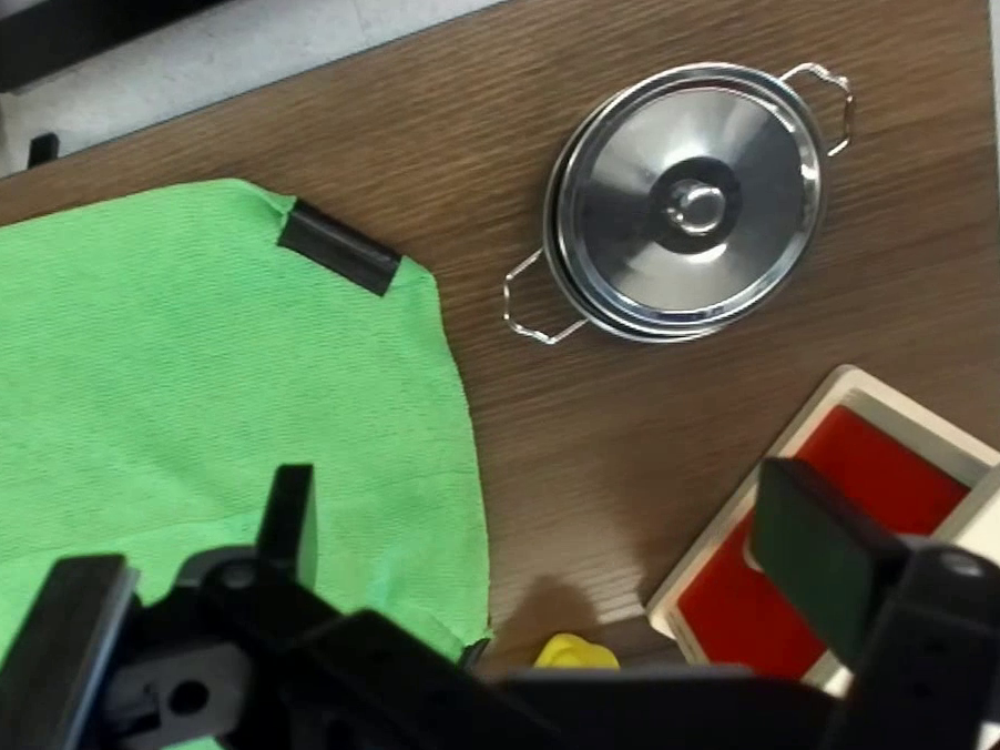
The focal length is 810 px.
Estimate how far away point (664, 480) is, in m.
0.37
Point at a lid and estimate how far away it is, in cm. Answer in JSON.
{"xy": [635, 243], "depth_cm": 31.7}
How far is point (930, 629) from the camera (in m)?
0.10
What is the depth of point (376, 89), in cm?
32.4
